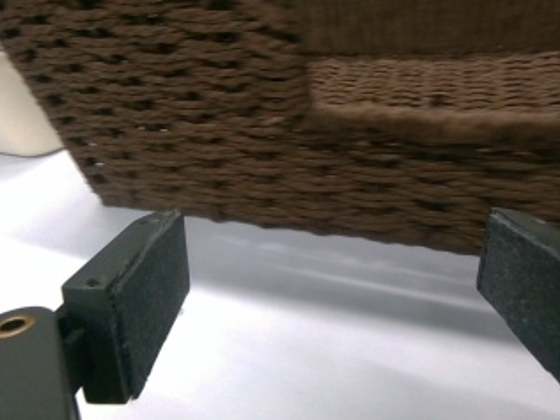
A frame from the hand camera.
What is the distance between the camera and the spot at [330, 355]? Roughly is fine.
About 5 in.

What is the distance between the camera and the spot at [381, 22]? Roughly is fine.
About 4 in.

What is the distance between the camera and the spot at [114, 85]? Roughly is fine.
About 7 in.

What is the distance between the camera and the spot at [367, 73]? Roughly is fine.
About 5 in.

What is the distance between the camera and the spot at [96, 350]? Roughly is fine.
About 3 in.

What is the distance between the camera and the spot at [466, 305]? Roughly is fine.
About 5 in.

